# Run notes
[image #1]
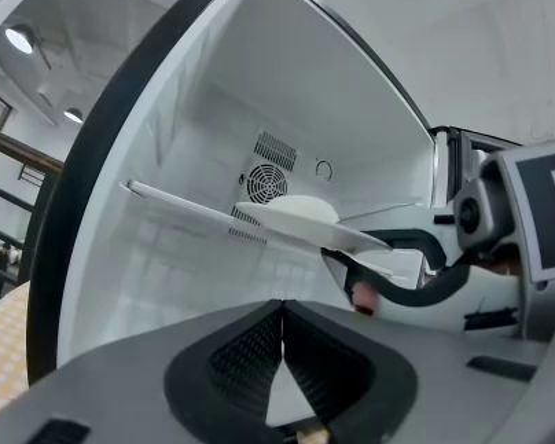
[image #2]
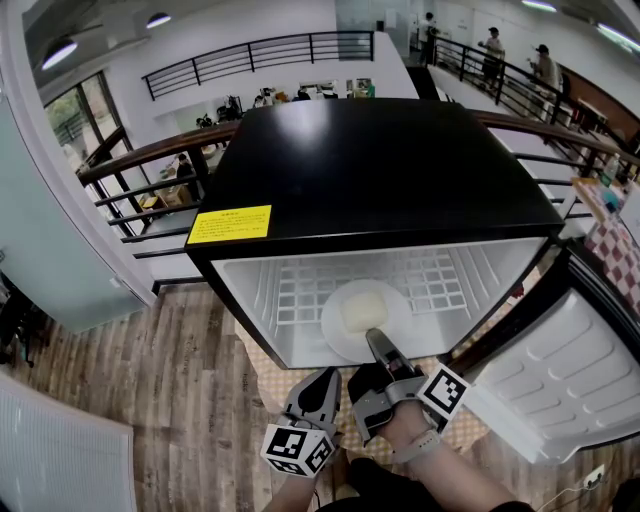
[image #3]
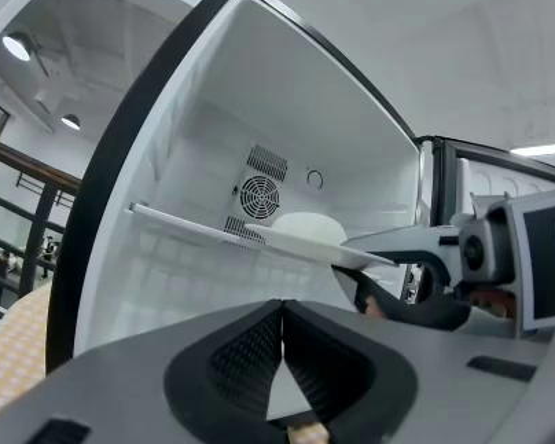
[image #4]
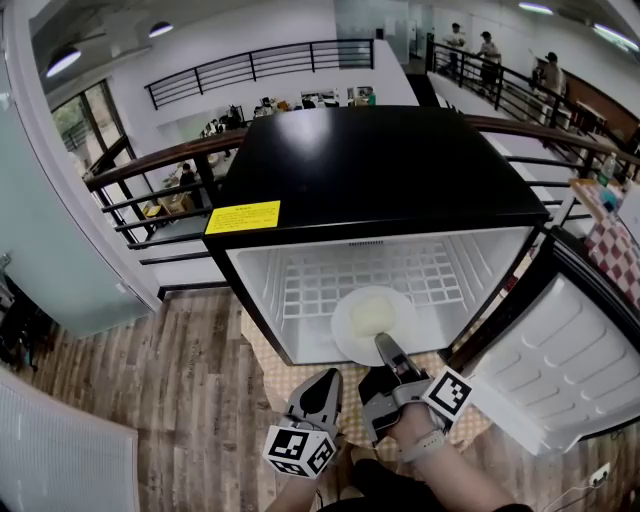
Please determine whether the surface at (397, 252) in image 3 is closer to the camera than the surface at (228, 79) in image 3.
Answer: Yep
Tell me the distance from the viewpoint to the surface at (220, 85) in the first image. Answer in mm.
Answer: The surface at (220, 85) in the first image sits about 297 millimetres away.
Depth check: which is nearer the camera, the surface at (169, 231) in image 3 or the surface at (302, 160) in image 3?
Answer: The surface at (169, 231) in image 3 is closer.
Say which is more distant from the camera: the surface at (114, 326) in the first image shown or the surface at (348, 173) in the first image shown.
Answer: It would be the surface at (348, 173) in the first image shown.
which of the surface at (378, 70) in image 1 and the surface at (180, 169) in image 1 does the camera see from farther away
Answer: The surface at (180, 169) in image 1 sits farther back.
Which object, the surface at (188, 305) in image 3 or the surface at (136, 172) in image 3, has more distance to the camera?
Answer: The surface at (188, 305) in image 3 is deeper.
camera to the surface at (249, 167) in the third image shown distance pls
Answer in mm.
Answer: Estimated at 370 millimetres.
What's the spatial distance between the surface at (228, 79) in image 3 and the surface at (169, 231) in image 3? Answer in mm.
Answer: Roughly 250 millimetres in a straight line.
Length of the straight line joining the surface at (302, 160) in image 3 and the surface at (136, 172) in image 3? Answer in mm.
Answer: About 364 millimetres.
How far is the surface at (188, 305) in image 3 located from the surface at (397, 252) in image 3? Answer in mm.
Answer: About 320 millimetres apart.
